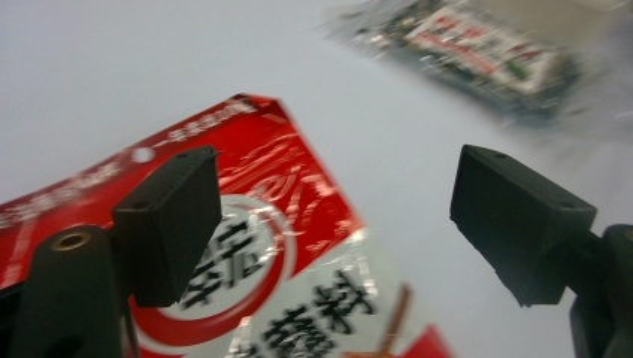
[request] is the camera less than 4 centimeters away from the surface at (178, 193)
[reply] no
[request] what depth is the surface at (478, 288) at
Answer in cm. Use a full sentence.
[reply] The z-distance from the camera to the surface at (478, 288) is 18.1 centimeters.
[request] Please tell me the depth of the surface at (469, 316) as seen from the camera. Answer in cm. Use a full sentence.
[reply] The range from the camera to the surface at (469, 316) is 17.1 centimeters.
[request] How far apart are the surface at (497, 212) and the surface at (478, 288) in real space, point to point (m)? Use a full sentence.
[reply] As the crow flies, the surface at (497, 212) to the surface at (478, 288) is 0.117 meters.
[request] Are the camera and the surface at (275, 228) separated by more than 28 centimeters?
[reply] no
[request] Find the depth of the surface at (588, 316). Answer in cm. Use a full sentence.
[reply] From the viewpoint of this photo, the surface at (588, 316) is 6.3 centimeters away.
